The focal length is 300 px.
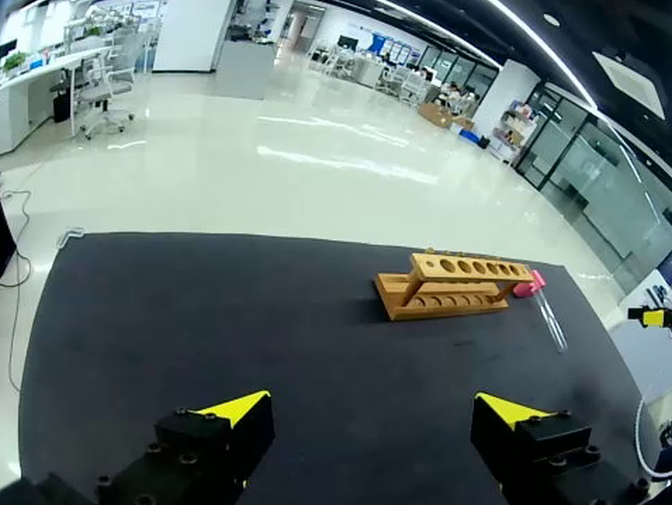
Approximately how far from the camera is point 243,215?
1.68m

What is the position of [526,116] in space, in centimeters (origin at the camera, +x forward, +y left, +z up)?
(513.3, -404.7, 325.5)

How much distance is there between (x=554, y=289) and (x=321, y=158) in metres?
2.31

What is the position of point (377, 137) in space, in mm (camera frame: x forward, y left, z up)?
(3646, -491, 1516)

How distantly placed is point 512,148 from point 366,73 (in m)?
3.68

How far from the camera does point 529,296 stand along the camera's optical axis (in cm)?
51.4

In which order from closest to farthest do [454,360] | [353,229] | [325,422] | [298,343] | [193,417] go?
[193,417], [325,422], [298,343], [454,360], [353,229]

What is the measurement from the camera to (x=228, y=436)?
0.07 metres

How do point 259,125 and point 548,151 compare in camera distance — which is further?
point 548,151

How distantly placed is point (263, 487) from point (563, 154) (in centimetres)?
669.8

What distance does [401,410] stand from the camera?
26.1 cm

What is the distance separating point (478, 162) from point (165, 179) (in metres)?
4.84

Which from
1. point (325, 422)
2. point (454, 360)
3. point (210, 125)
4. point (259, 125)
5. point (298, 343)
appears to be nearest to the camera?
point (325, 422)

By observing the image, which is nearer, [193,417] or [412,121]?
[193,417]

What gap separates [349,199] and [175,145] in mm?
1517

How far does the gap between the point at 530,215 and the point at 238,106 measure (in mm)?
4155

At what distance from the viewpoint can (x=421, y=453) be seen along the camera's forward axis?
22.7cm

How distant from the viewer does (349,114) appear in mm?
4024

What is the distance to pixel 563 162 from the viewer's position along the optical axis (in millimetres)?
4495

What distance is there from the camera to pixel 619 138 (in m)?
3.30

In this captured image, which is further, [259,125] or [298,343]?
[259,125]

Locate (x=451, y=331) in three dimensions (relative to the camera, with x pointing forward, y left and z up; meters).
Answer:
(0.369, -0.156, -0.106)

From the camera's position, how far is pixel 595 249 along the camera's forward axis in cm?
376.7
